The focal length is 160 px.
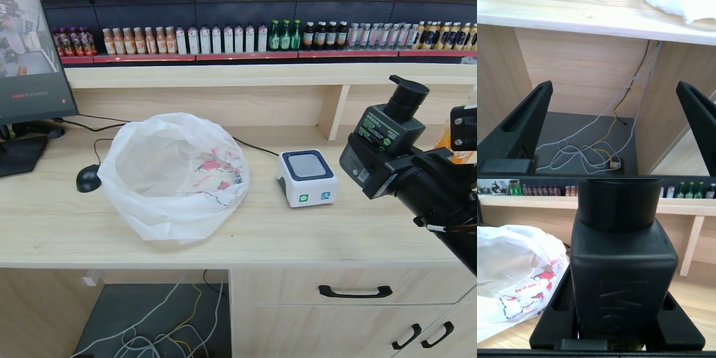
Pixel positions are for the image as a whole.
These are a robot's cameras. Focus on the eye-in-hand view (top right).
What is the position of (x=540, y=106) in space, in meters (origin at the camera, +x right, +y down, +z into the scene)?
(-0.036, 0.011, 0.109)

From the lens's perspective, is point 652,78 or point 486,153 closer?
point 486,153

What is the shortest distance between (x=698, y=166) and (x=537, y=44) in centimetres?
98.3

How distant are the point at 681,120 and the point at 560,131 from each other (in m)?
0.85

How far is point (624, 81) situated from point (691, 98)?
93.2 centimetres

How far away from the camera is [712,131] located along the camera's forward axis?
89 millimetres

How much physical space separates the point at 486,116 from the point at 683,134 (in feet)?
2.49

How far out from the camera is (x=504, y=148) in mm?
73

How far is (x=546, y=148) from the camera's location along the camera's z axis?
1114 millimetres

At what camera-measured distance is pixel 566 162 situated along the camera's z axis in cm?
106.4

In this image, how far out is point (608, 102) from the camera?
1.19 meters

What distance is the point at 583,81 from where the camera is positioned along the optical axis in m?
1.07

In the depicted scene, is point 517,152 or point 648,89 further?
point 648,89

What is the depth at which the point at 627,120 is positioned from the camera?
4.133 feet

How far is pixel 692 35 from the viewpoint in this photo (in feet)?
0.93

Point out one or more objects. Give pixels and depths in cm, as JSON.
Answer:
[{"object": "counter", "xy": [569, 17], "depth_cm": 29.9}]

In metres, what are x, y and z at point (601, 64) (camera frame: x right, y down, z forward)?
(0.027, -0.144, 0.962)

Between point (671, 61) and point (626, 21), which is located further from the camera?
point (671, 61)
